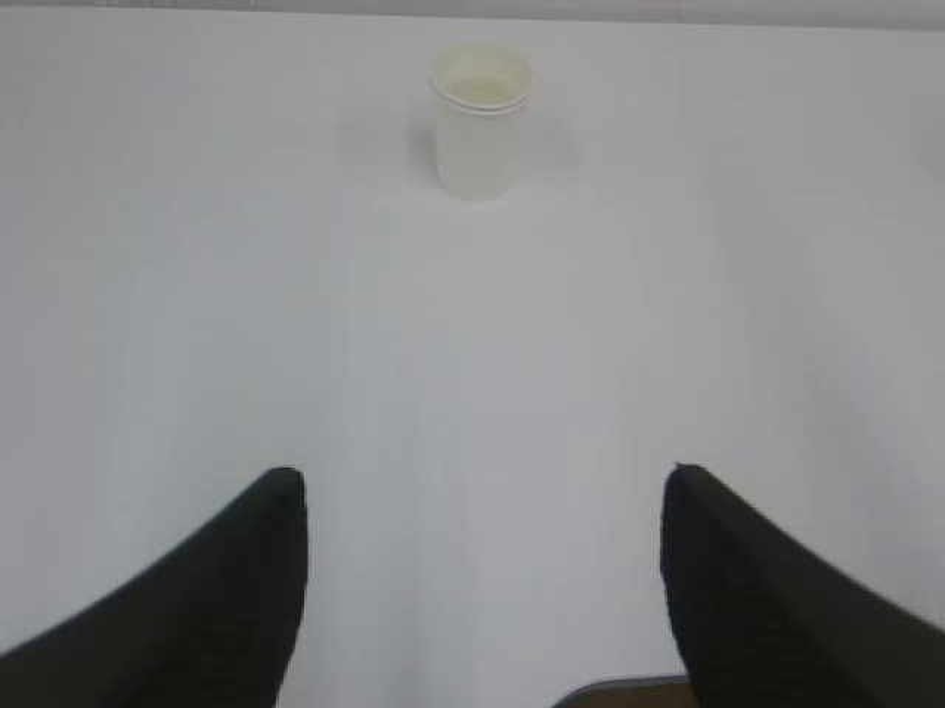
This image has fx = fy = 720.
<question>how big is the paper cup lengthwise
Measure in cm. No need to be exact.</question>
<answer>10 cm</answer>
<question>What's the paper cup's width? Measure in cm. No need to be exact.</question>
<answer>6 cm</answer>
